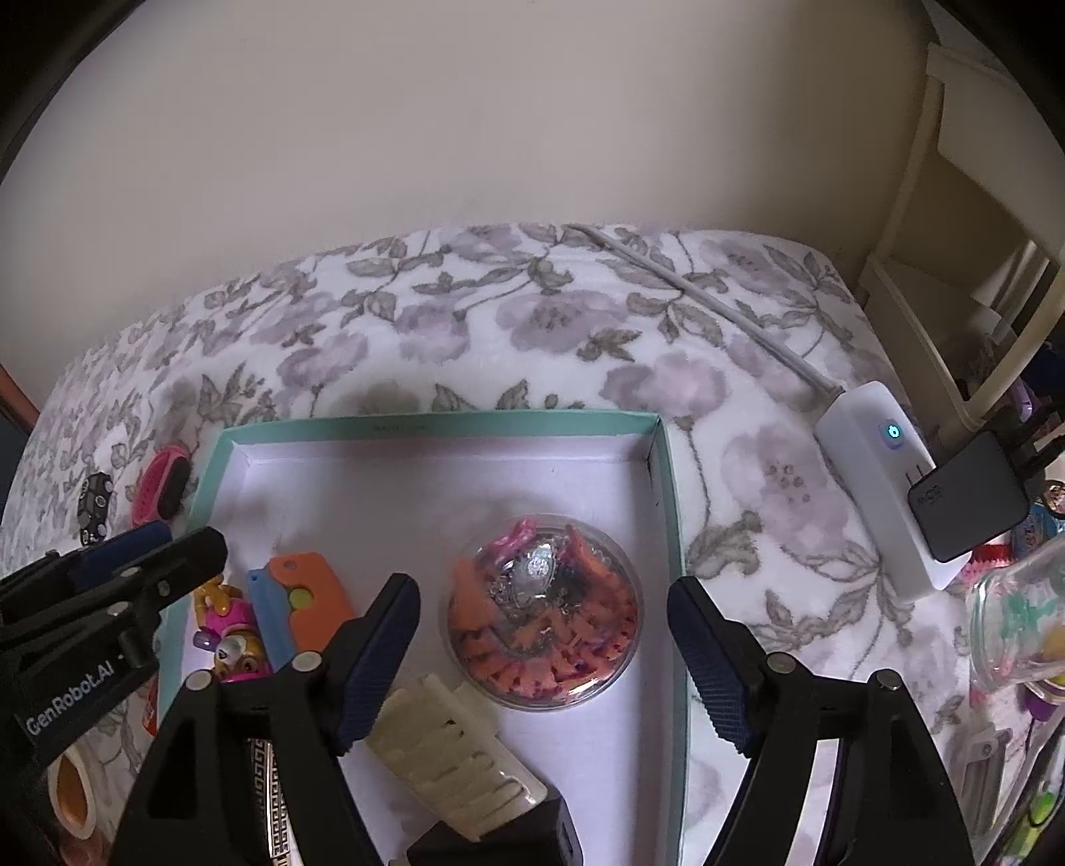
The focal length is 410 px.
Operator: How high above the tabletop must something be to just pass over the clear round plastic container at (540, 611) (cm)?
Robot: ~3.3cm
